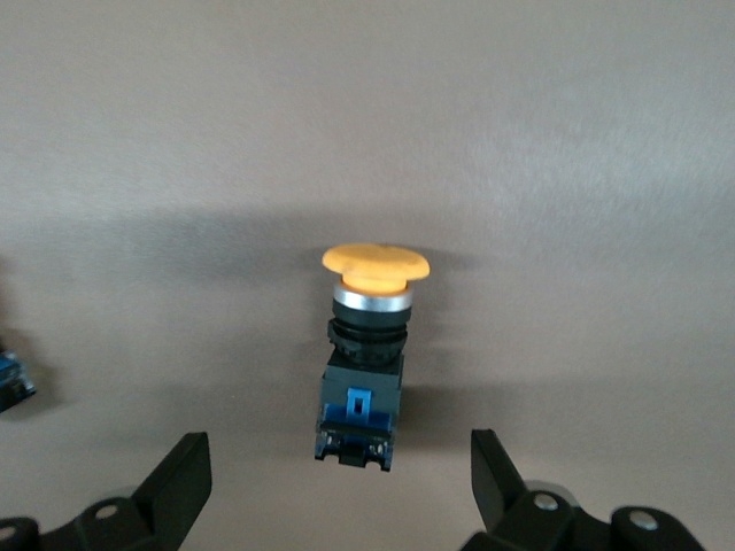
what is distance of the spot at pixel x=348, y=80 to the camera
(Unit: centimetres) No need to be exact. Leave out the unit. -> 18
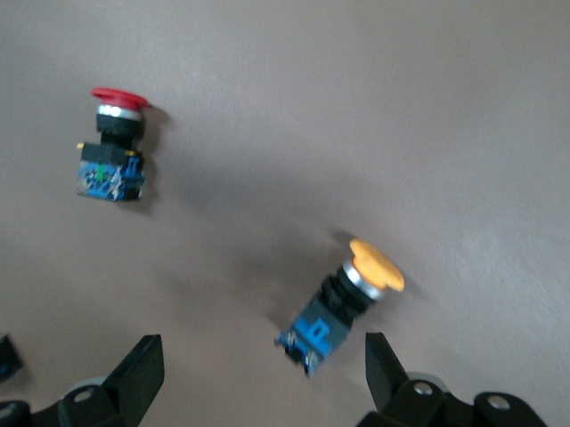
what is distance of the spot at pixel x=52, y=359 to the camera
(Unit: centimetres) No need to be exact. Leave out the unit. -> 29
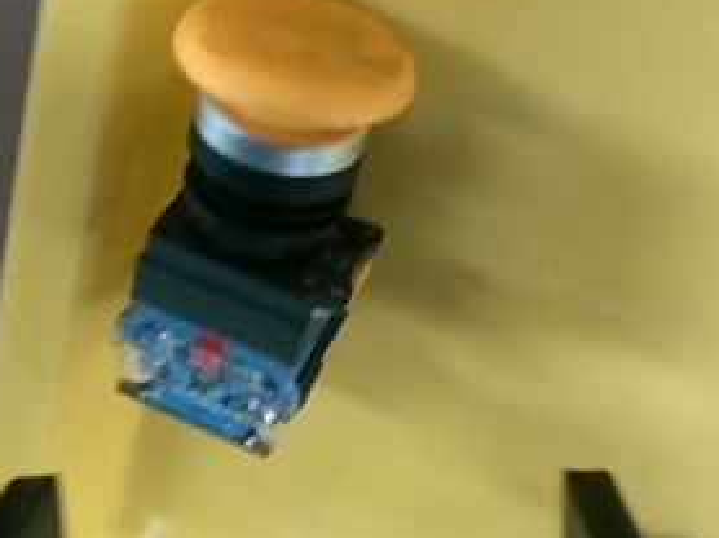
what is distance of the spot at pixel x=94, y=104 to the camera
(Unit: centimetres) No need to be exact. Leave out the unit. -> 17
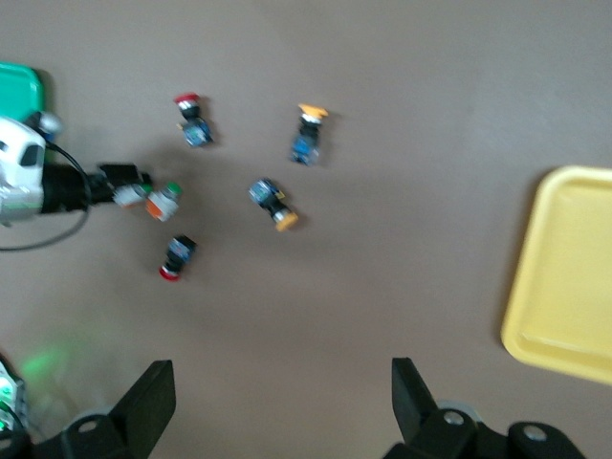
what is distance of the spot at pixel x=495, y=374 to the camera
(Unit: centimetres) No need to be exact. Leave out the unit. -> 54
